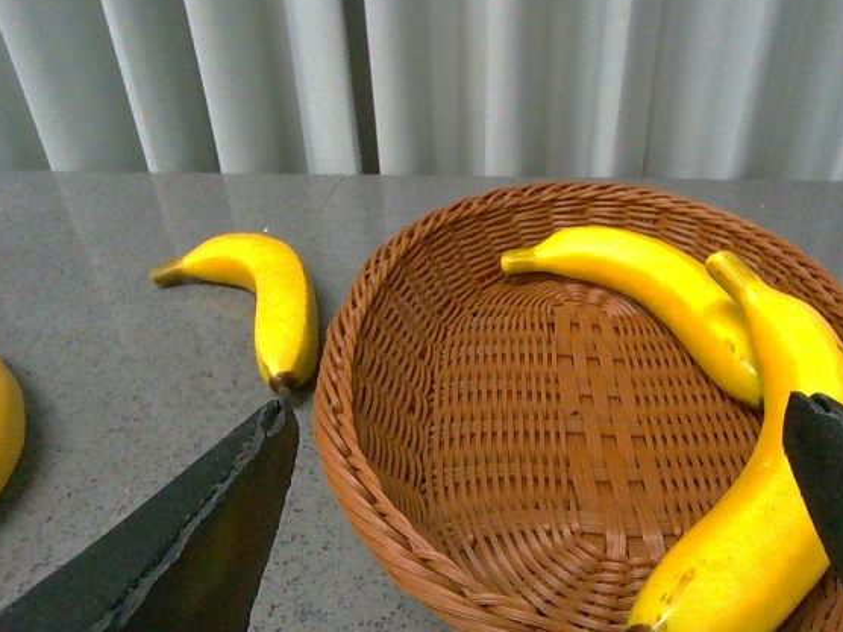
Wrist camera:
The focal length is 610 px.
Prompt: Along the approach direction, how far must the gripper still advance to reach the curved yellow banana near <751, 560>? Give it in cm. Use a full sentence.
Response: The remaining forward travel before the fingers are even with the curved yellow banana near <751, 560> is 4.5 cm.

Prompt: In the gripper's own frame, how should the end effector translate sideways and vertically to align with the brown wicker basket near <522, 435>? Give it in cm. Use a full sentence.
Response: The in-plane displacement from the gripper axis to the brown wicker basket near <522, 435> amounts to 1.5 cm to the right and 14.8 cm down.

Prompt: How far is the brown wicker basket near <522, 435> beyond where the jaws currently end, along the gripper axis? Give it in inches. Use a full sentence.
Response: Along the tool axis, the brown wicker basket near <522, 435> sits beyond the tool tip by 5.6 in.

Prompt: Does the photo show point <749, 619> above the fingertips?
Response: No.

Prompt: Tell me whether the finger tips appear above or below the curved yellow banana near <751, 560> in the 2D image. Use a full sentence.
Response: The finger tips appear above the curved yellow banana near <751, 560> in the 2D image.

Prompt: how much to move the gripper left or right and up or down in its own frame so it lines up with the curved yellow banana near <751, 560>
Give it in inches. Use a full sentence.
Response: The alignment correction needed for the curved yellow banana near <751, 560> in gripper coordinates is 3.2 in to the right and 4.1 in down.

